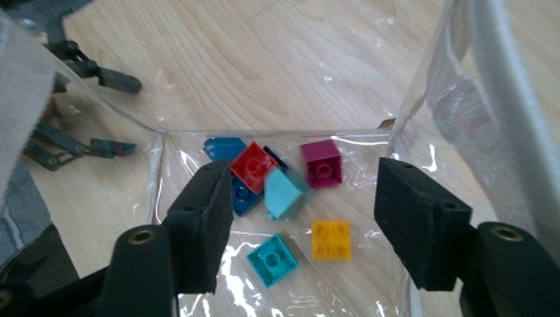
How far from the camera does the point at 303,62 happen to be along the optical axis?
0.303 meters

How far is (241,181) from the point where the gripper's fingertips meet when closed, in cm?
15.4

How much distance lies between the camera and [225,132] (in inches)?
11.48

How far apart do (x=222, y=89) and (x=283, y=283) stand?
0.201 meters

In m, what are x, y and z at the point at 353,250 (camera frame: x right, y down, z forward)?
(0.065, 0.081, 0.252)

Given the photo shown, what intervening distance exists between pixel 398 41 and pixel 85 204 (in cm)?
36.3

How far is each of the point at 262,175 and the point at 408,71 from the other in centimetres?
18.3

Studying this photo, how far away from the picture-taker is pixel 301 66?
302 mm

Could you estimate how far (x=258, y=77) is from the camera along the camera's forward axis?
304mm

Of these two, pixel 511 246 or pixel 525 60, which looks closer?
pixel 511 246

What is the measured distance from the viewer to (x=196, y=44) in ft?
1.062

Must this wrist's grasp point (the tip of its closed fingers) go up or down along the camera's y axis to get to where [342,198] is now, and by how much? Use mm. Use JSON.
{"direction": "down", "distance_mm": 31}

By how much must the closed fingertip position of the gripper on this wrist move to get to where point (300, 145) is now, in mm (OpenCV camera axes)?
(11, -18, 155)

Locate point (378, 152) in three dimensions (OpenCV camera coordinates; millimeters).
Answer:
(94, -6, 272)

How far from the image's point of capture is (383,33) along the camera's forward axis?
30.3 centimetres

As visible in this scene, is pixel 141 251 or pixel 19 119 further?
pixel 19 119

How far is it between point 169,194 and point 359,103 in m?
0.208

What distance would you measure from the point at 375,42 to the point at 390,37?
0.65 inches

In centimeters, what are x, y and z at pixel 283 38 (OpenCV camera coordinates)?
(0.4, -13.1, 31.3)

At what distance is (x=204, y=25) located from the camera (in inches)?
12.94

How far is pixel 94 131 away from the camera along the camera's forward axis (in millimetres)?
308

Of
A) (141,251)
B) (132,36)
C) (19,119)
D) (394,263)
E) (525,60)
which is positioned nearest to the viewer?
(141,251)

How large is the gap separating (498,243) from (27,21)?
50.0 cm

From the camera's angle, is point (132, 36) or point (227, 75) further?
point (132, 36)

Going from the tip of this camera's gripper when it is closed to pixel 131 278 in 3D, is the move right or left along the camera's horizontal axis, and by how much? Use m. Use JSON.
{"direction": "left", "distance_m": 0.037}

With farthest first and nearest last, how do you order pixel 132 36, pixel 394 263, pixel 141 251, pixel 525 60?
pixel 132 36 → pixel 525 60 → pixel 394 263 → pixel 141 251

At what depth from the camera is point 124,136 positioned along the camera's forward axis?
0.303m
